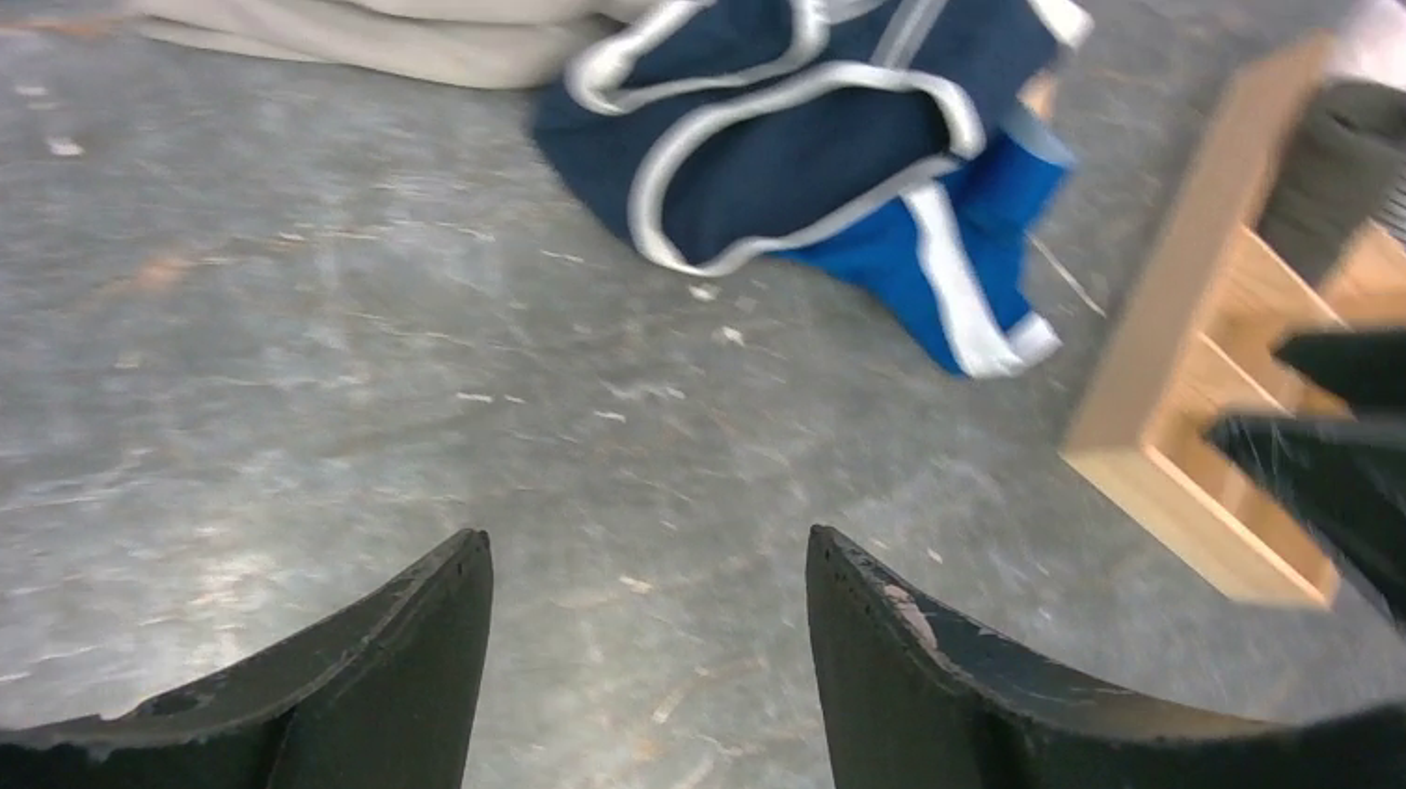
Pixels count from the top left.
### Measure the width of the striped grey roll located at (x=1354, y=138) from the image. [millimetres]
56 millimeters

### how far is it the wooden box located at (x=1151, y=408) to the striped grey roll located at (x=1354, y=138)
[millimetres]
179 millimeters

